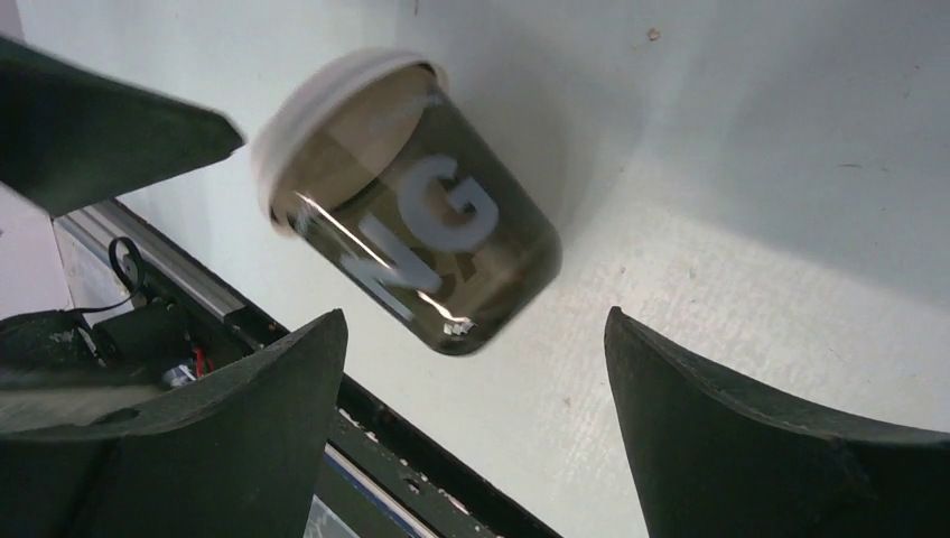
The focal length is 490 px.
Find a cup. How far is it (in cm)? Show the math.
Pixel: (387, 185)
Edge pixels: (299, 87), (517, 312)
Size in the image = √((517 − 299)² + (312 − 87)²) = 313 px
Real size ≈ 10.3 cm
Depth = focal length × real size ÷ size in the image = 490 × 10.3 ÷ 313 = 16.1 cm
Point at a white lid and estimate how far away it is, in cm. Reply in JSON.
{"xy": [368, 64], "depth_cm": 15.9}
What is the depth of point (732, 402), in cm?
8.3
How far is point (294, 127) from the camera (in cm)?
15.2
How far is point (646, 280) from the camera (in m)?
0.193
